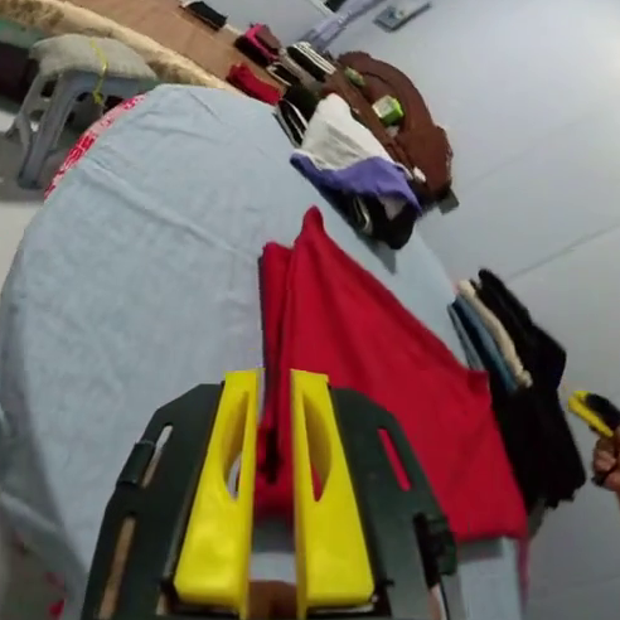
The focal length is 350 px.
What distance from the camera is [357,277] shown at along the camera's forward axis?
1.855 feet

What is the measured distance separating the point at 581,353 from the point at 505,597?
0.918 metres

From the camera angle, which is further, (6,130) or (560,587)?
(6,130)

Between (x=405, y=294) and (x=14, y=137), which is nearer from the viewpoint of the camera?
(x=405, y=294)

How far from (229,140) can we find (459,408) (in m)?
0.638

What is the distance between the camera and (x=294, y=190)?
2.113ft

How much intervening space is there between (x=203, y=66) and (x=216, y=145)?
4.668 feet

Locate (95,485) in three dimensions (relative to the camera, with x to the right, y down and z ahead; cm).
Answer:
(-13.7, 10.7, 17.9)

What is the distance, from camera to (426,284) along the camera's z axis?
3.349 ft

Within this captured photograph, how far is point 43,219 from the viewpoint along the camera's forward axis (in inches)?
9.52

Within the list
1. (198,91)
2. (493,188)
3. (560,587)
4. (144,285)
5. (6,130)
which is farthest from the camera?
(493,188)

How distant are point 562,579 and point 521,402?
72.0 centimetres

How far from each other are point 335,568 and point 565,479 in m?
0.983

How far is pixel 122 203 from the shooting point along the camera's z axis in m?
0.320

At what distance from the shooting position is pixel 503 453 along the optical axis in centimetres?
75.1

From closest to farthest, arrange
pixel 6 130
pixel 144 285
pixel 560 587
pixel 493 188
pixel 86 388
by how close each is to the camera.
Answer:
pixel 86 388 → pixel 144 285 → pixel 560 587 → pixel 6 130 → pixel 493 188

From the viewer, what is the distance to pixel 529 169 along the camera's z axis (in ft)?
4.886

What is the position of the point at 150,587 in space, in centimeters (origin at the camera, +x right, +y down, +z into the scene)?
(-2.9, 5.0, 4.8)

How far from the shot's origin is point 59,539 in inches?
5.99

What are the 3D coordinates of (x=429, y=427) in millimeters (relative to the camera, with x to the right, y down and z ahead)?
(193, 180, 528)

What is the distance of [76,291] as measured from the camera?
9.41 inches

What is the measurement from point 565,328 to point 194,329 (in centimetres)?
138.5

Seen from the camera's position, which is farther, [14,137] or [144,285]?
[14,137]
